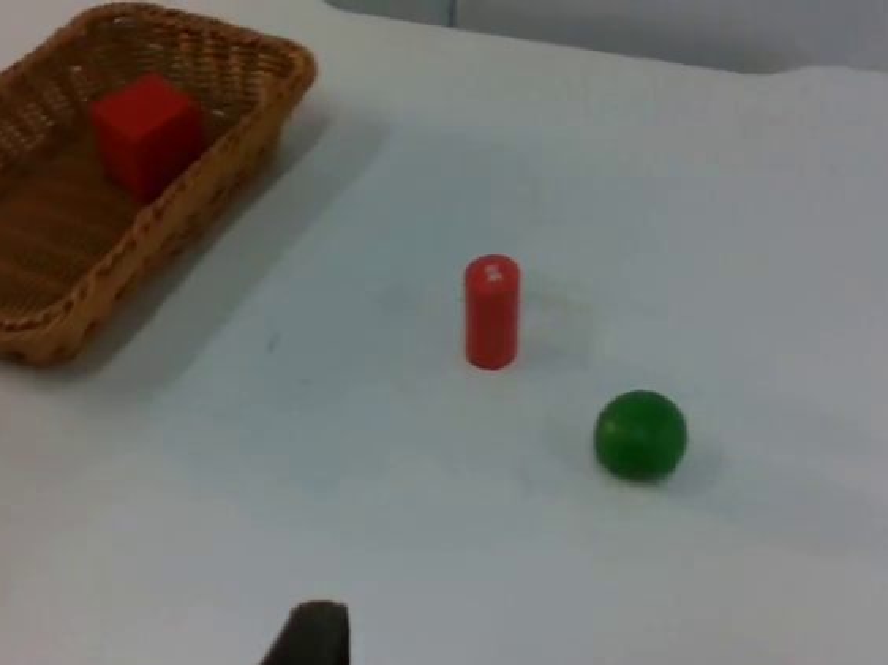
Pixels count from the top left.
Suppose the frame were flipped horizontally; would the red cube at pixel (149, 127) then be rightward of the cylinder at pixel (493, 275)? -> Yes.
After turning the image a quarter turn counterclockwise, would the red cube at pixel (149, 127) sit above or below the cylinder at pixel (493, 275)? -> Below.
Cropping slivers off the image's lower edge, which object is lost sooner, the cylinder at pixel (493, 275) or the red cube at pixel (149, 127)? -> The cylinder.
